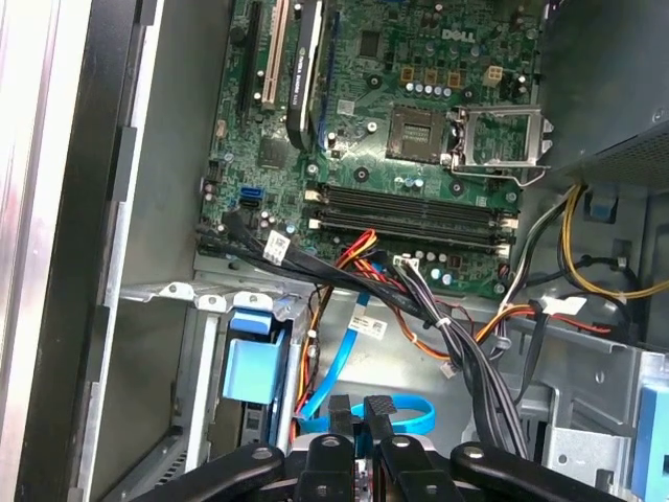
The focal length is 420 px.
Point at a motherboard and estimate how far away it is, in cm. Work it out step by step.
Pixel: (347, 94)
Edges: (218, 105), (525, 151)
Apparent span = sqrt((525 - 218)**2 + (151 - 105)**2) = 310 px
Physical span ~ 24.1 cm
Distance = focal length * physical span / apparent span = 420 * 24.1 / 310 = 32.7 cm
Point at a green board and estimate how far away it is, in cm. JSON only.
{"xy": [440, 44], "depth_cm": 32.7}
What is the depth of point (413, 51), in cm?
32.7
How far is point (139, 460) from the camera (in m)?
0.266
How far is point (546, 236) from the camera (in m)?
0.328
